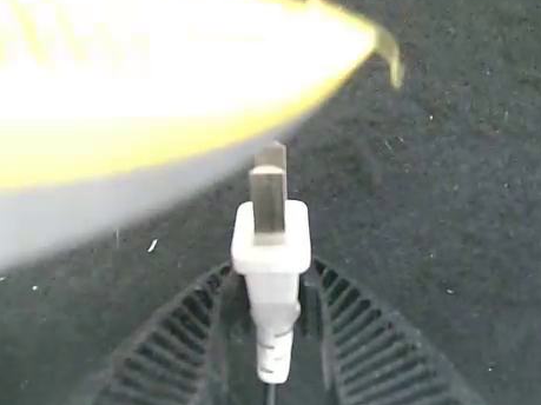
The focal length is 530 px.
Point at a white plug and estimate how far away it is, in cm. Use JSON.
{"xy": [270, 246], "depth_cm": 11.2}
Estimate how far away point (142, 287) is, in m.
0.166
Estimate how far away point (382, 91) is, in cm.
19.0
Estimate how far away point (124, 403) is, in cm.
8.4
